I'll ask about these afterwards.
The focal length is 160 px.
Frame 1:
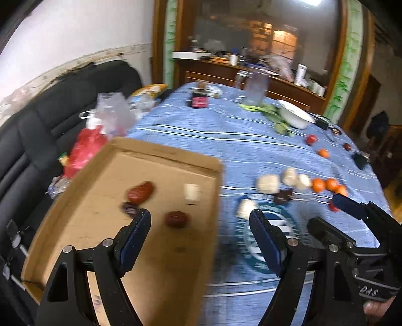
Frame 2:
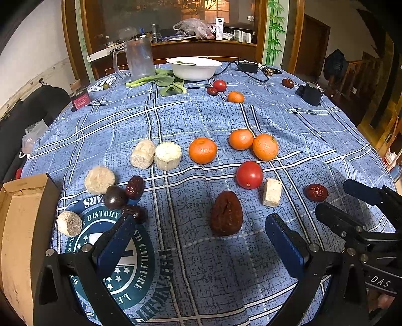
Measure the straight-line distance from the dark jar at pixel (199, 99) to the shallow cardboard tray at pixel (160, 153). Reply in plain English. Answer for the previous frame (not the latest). The real-world distance between the dark jar at pixel (199, 99) and the shallow cardboard tray at pixel (160, 153) is approximately 26.4 cm.
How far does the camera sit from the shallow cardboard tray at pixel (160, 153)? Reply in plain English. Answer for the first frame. The distance between the camera and the shallow cardboard tray at pixel (160, 153) comes out to 26.4 cm.
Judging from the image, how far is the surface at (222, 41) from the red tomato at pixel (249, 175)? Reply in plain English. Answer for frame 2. The 3D distance between the surface at (222, 41) and the red tomato at pixel (249, 175) comes to 92.4 cm.
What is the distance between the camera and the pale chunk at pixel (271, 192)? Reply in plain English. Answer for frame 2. The pale chunk at pixel (271, 192) lies at roughly 13.9 cm from the camera.
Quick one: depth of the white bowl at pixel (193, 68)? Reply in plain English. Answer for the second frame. The distance from the camera to the white bowl at pixel (193, 68) is 31.8 cm.
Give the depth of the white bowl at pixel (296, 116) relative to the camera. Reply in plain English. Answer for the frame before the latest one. Relative to the camera, the white bowl at pixel (296, 116) sits at a depth of 40.6 cm.
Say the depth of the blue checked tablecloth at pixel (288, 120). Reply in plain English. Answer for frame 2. As far as I can tell, the blue checked tablecloth at pixel (288, 120) is 24.7 cm from the camera.
